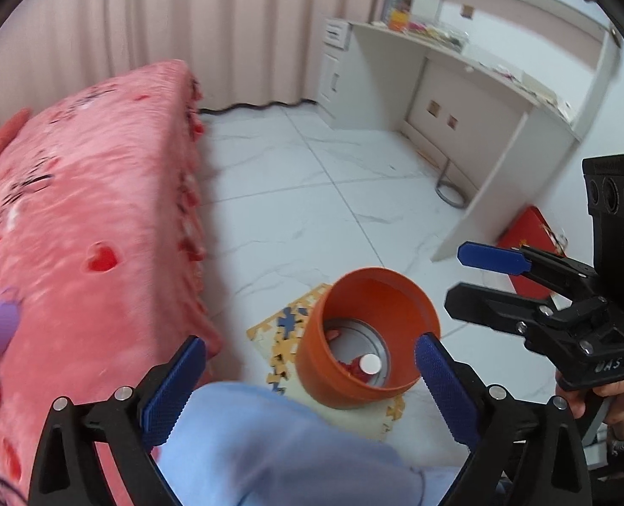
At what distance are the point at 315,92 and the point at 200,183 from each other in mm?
1099

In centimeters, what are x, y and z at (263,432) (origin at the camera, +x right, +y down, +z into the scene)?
(-4.0, 14.7, 17.6)

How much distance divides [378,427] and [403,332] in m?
0.27

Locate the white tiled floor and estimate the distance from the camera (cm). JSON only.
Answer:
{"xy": [311, 189], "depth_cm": 112.4}

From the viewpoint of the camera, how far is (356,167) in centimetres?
127.5

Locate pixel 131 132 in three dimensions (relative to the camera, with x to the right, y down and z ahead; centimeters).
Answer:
(-36.5, -25.4, 40.0)

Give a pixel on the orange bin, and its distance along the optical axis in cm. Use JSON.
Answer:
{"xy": [366, 342], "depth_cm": 62.5}

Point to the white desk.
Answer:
(531, 150)

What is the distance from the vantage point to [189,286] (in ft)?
1.57

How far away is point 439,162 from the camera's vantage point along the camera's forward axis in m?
1.43

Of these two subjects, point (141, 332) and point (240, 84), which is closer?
point (141, 332)

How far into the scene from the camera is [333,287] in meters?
0.42

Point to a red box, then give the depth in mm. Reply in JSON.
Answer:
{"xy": [531, 229], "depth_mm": 832}

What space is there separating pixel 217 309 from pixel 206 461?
0.64 m

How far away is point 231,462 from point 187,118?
0.96 meters

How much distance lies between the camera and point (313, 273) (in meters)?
0.86

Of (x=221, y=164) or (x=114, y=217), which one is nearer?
(x=114, y=217)

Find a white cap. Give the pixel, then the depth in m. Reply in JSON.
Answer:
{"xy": [370, 364], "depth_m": 0.541}

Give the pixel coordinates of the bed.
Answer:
(77, 231)

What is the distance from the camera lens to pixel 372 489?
13.7 centimetres

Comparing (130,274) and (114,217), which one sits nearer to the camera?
(130,274)

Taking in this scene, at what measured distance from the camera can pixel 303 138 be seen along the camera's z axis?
140.3 centimetres

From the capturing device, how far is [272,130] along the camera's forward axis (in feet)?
4.70
